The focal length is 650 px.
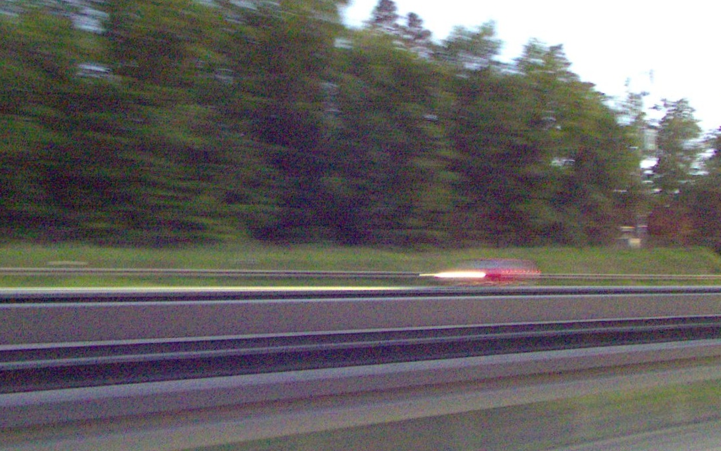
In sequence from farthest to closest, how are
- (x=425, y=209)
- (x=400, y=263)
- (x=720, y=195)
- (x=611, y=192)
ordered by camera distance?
1. (x=720, y=195)
2. (x=611, y=192)
3. (x=425, y=209)
4. (x=400, y=263)

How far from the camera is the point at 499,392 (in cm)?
444

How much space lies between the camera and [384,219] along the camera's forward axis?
46.5 metres

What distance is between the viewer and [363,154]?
49.5 m

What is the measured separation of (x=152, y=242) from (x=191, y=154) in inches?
394

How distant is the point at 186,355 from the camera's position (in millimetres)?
4982

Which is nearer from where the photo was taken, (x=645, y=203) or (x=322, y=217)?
(x=322, y=217)

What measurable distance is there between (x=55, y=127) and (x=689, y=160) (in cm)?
5266

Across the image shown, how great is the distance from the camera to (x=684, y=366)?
563cm

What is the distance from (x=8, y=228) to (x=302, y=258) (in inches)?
908

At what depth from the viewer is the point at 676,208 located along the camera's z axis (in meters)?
58.5

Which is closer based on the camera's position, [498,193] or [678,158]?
[498,193]

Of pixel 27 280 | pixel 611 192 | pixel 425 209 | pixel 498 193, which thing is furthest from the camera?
pixel 611 192

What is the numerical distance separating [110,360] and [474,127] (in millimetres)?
50747

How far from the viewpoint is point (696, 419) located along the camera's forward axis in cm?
631

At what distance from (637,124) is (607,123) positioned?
2.68 metres

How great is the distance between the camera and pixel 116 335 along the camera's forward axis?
3.32 meters

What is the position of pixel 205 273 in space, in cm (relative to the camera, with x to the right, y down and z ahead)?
(-739, 219, 3056)

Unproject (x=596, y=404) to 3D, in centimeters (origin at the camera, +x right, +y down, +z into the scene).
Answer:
(250, 182, 694)

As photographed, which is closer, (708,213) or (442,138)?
(442,138)

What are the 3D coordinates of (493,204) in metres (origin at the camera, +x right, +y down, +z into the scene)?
(10.01, -1.48, 50.06)

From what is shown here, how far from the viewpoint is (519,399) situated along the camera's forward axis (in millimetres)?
4536

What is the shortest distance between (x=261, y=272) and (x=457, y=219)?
21.6 m
